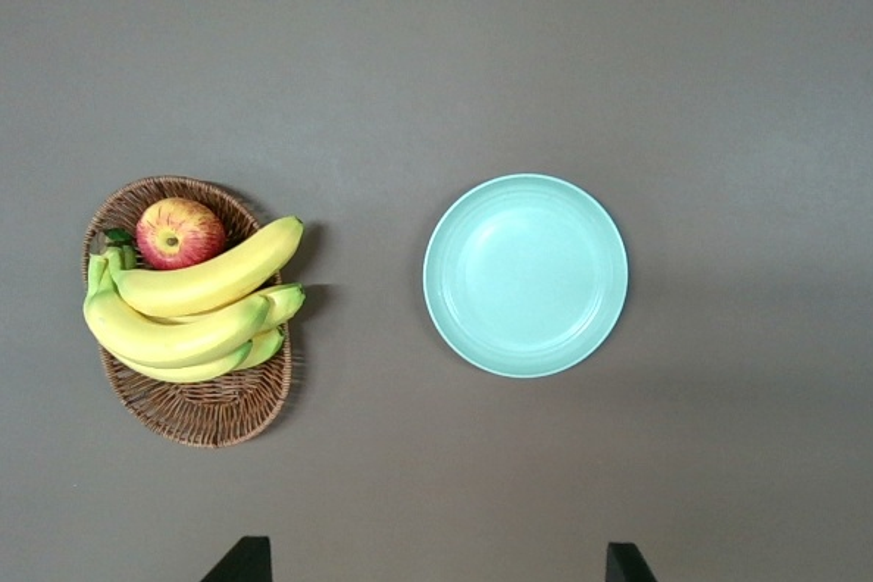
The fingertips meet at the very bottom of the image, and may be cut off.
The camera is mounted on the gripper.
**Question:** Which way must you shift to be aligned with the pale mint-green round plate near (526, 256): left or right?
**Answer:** right

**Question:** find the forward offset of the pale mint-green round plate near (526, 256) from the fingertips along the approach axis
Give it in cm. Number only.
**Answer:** 42

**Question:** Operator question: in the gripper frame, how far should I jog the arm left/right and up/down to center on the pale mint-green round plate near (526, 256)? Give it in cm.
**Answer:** right 6, up 13

